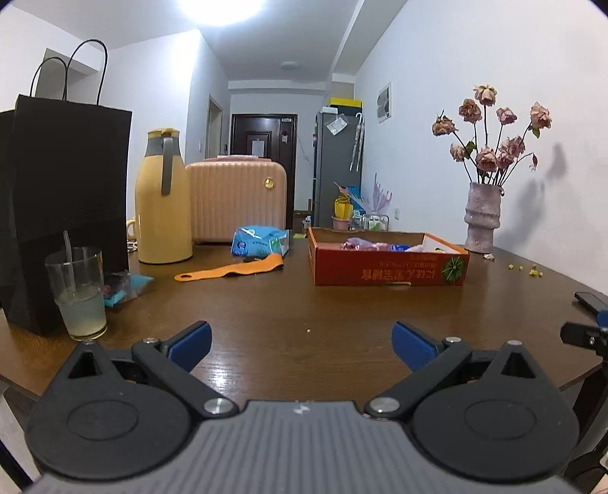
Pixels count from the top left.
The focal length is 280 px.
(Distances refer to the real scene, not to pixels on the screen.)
Could you work out the distance between pixel (x=389, y=165) and pixel (x=244, y=135)?
Approx. 3.24 m.
How far is pixel (x=254, y=60) from me, looking through this camera?
Approx. 3.34 m.
Let me check the distance from pixel (x=115, y=139) to pixel (x=269, y=255).
Approx. 0.42 m.
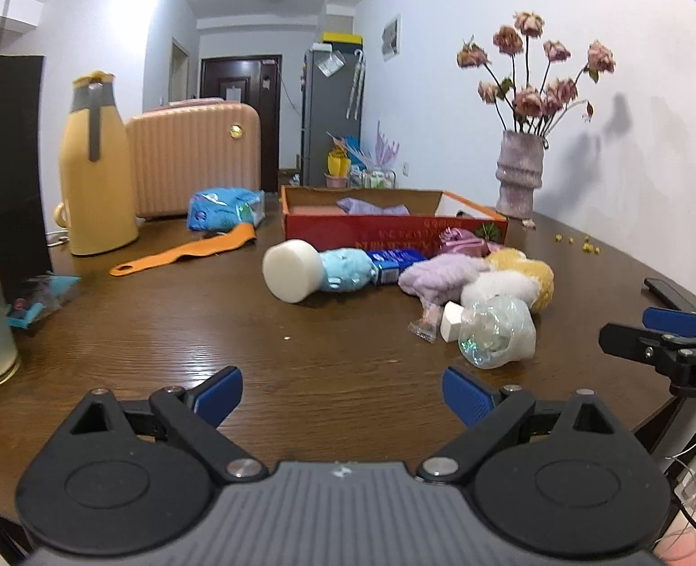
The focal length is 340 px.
Could you work out the distance between pixel (x=579, y=212) and pixel (x=274, y=19)?
Approx. 4.59 m.
How far is pixel (x=579, y=212) from me, looking through this camera?
Approx. 0.80 m.
Let me check the distance from pixel (x=256, y=60) to pixel (x=323, y=79).
Approx. 1.99 m.
